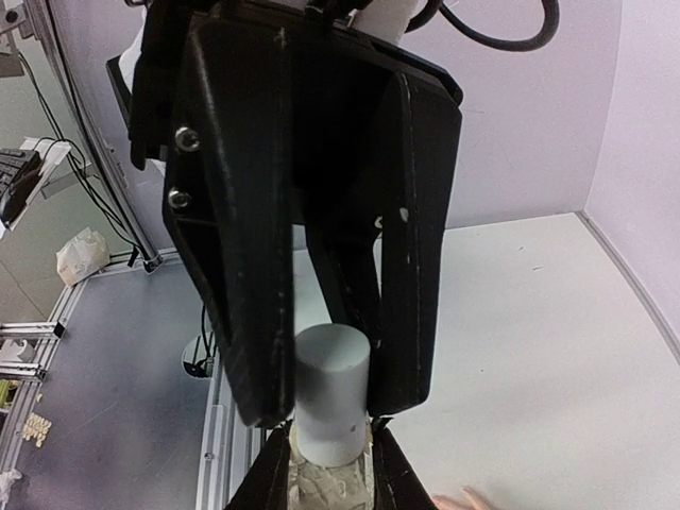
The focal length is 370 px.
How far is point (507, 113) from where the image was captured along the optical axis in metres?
0.611

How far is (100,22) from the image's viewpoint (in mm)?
454

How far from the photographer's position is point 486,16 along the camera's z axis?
1.602 feet

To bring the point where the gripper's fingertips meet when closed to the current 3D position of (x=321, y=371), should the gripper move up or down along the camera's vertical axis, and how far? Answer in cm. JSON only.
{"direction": "up", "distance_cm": 3.0}

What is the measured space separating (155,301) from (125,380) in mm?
196

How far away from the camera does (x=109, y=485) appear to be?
416 mm

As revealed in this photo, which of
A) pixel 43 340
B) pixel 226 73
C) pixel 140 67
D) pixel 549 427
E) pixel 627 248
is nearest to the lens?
pixel 226 73

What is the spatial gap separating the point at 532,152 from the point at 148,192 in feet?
2.659

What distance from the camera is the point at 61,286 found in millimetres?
1316

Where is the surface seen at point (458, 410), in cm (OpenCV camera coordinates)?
(17.9, 22.0, 46.7)

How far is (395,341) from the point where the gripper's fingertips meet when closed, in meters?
0.040

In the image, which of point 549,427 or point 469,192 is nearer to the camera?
point 549,427

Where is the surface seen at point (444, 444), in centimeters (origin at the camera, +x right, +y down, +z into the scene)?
(15.1, 25.4, 43.3)

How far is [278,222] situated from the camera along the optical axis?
0.203ft

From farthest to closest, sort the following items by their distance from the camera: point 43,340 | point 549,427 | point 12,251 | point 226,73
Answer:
point 12,251, point 43,340, point 549,427, point 226,73

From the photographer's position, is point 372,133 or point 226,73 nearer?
point 226,73

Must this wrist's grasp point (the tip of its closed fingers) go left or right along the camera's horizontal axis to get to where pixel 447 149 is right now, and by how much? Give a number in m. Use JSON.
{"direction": "right", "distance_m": 0.028}

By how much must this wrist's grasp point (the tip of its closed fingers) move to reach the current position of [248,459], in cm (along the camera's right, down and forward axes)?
(-11.9, 23.1, 35.0)

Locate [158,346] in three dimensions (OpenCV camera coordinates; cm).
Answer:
(-32.3, 17.0, 61.7)

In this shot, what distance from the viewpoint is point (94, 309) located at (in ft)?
2.347

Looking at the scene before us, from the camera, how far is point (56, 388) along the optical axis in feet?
1.827

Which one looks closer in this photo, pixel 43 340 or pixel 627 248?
pixel 627 248

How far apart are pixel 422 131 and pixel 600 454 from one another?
0.545 metres

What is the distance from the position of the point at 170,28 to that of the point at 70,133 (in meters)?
0.737

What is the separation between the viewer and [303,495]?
72 millimetres

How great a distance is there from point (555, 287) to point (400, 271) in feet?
2.173

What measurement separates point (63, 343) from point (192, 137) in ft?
2.712
